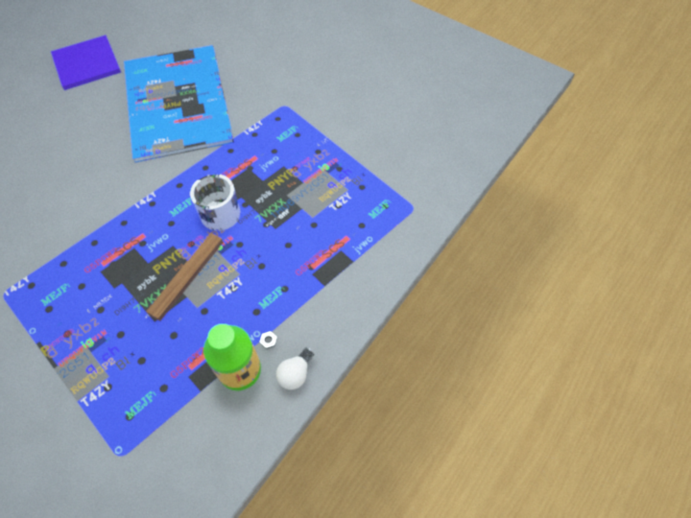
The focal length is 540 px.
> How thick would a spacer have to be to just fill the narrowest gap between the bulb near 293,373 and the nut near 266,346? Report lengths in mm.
32 millimetres
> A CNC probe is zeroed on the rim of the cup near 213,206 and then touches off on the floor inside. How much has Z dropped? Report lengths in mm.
57 millimetres
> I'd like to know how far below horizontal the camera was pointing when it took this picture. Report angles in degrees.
60°
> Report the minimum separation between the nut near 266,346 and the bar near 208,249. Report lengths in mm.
139 millimetres
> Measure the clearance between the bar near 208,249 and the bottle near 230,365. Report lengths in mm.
109 millimetres
